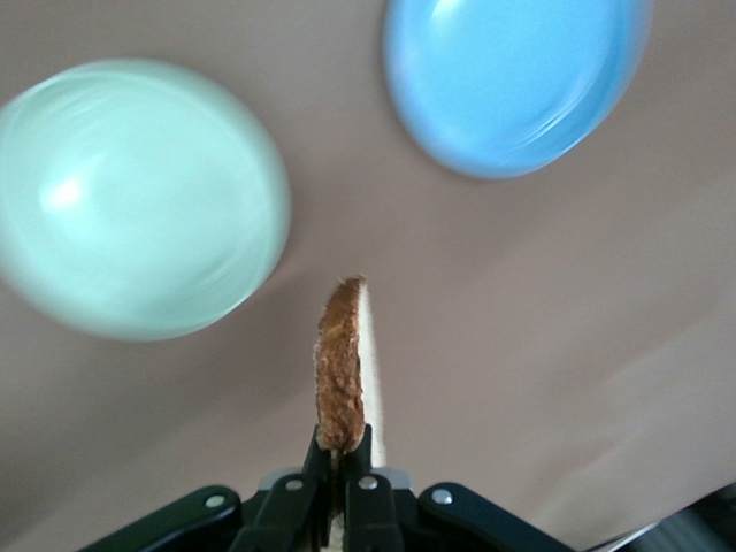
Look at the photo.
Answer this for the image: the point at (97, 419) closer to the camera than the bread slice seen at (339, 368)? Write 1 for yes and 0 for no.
0
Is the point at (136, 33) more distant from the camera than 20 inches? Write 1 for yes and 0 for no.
0
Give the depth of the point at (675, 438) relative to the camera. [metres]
Around 0.596 metres
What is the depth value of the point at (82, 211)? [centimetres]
Around 33.5 centimetres
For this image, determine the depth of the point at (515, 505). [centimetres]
Around 57.9 centimetres
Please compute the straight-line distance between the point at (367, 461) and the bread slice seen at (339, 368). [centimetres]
Around 3.0 centimetres
